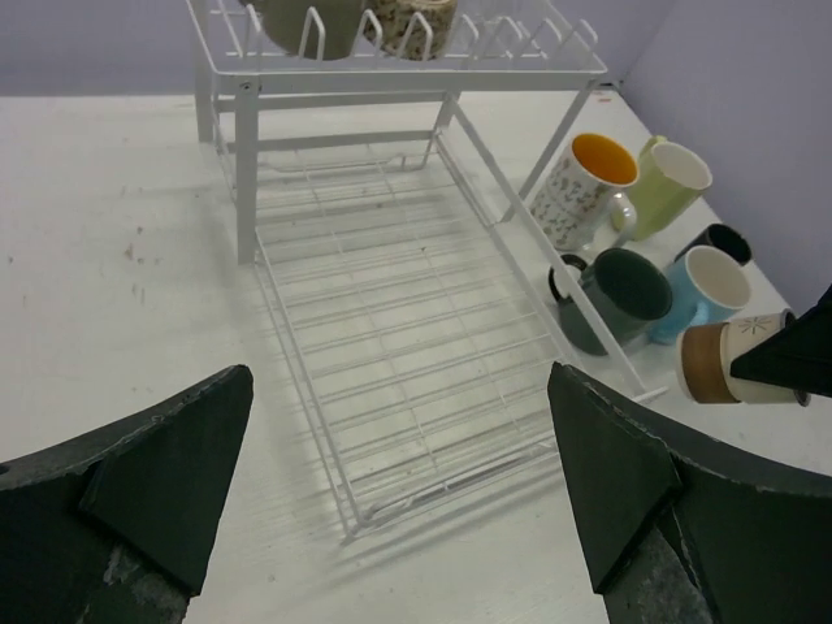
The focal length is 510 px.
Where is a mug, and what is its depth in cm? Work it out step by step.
Location: (555, 204)
Edges: (552, 170), (609, 212)
Apparent size = sqrt((609 - 552)^2 + (212 - 170)^2) = 71 px
Physical size: about 8.0 cm
Depth = focal length * physical size / apparent size = 510 * 8.0 / 71 = 57.5 cm
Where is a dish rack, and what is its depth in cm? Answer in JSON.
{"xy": [420, 338], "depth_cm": 51.9}
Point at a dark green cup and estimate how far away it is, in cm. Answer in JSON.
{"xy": [625, 286], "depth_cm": 54.8}
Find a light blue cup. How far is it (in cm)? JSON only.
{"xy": [709, 285], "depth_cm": 55.3}
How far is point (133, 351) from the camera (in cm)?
43.3
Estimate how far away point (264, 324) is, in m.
0.48
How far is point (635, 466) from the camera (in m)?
0.09
